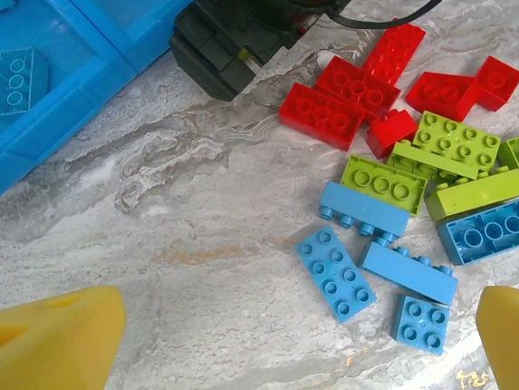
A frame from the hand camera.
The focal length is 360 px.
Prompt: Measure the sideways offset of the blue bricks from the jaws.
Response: right: 7.5 cm

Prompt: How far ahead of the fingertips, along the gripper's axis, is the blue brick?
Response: around 24.7 cm

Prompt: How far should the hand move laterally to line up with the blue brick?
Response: left: 25.1 cm

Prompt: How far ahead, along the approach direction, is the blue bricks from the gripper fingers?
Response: around 12.1 cm

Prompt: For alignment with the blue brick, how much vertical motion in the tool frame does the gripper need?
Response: up: 1.0 cm

